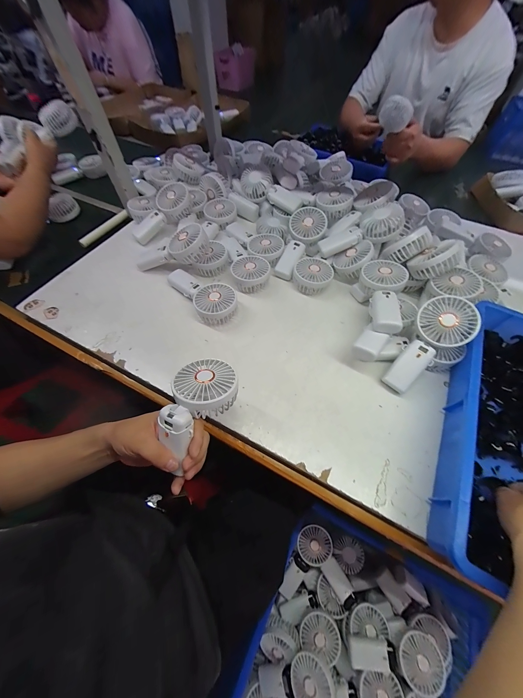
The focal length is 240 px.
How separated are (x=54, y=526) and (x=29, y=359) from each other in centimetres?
70.4

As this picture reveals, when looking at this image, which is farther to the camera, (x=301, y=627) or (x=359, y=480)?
(x=301, y=627)

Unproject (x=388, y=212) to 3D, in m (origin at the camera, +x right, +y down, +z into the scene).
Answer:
(0.274, -0.295, 0.512)

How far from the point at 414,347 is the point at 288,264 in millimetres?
320

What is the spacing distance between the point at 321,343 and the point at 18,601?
502mm

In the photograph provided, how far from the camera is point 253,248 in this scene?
1.876 feet

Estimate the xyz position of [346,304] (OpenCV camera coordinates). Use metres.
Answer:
(0.194, -0.102, 0.543)

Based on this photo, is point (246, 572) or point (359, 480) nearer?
point (359, 480)

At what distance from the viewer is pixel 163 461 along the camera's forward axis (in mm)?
278

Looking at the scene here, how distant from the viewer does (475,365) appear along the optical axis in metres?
0.37

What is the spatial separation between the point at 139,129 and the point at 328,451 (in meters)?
1.46

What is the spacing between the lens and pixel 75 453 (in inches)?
12.62

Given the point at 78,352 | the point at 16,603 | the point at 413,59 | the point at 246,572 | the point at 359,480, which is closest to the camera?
the point at 16,603

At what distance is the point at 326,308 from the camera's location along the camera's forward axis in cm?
53.2

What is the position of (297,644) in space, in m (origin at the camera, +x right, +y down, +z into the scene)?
(0.080, 0.655, 0.526)

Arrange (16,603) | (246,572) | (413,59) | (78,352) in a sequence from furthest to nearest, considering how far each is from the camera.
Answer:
(413,59)
(78,352)
(246,572)
(16,603)

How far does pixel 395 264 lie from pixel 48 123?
3.296 ft

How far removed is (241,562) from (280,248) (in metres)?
0.65

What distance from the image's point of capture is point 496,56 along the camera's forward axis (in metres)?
0.80

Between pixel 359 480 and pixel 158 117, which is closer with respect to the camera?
pixel 359 480

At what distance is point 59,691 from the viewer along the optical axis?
0.20 metres

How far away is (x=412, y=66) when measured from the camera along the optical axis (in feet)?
3.07

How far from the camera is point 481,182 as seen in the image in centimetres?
85.2
